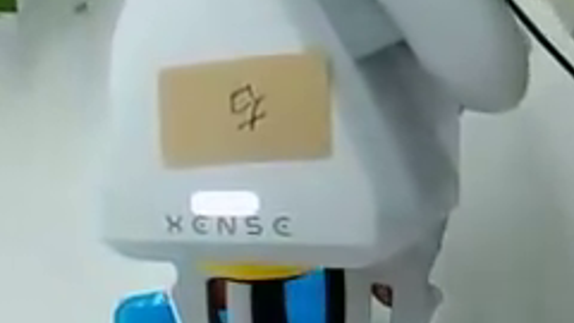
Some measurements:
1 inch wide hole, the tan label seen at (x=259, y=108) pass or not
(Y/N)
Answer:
Y.
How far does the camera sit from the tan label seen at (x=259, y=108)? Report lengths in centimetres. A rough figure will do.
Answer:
It's about 7 centimetres away.
